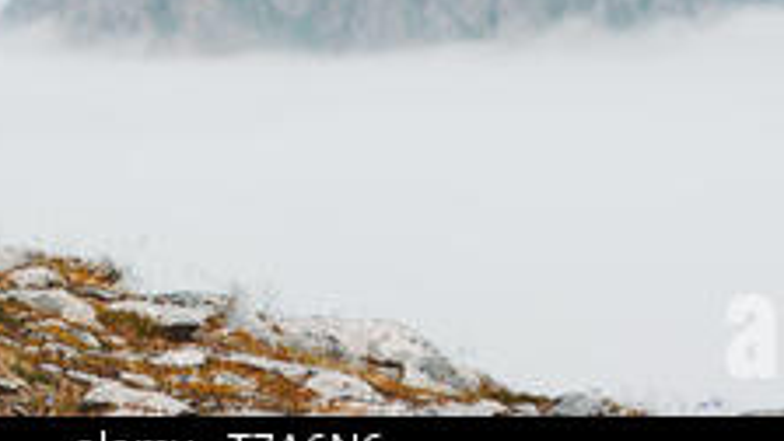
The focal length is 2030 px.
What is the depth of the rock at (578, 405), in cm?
1359.4
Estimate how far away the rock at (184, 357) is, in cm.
1335.2
